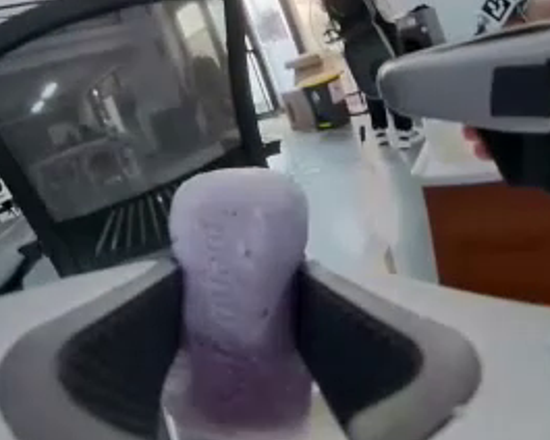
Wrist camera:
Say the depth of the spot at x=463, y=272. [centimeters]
74.8 cm
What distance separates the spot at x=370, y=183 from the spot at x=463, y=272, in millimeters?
1181 mm
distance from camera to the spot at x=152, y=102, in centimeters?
43.7 cm
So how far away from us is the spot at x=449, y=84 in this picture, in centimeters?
11.0 cm
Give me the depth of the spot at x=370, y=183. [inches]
73.6 in
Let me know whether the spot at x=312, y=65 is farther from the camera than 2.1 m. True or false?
true
